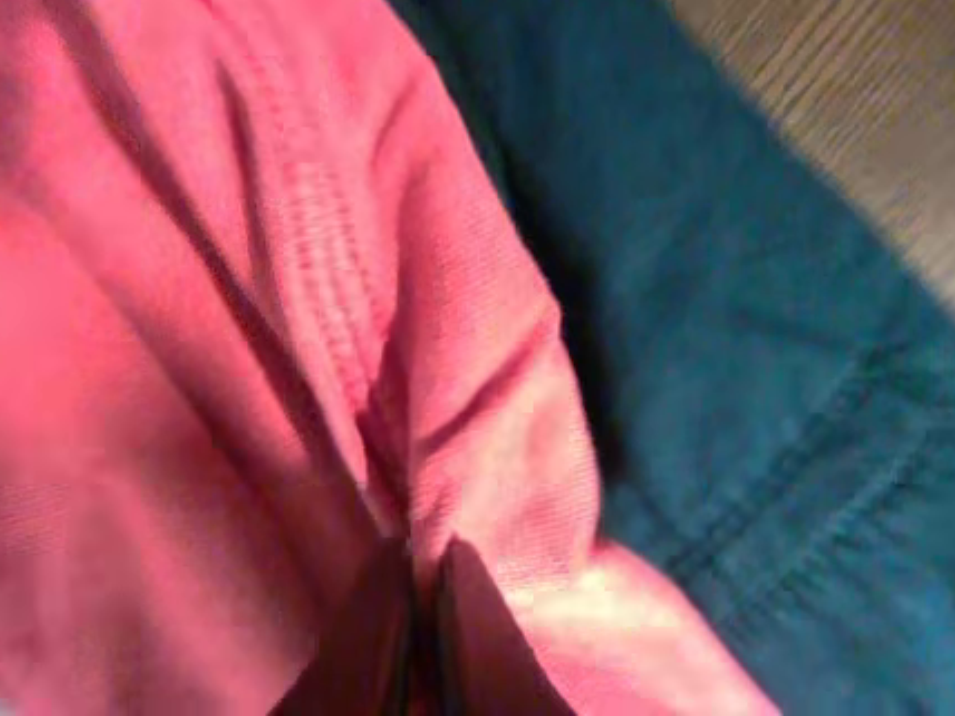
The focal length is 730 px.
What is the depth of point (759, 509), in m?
0.116
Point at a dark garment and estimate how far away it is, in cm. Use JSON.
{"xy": [900, 552], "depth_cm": 11.5}
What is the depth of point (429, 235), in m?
0.107
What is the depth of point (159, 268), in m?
0.108
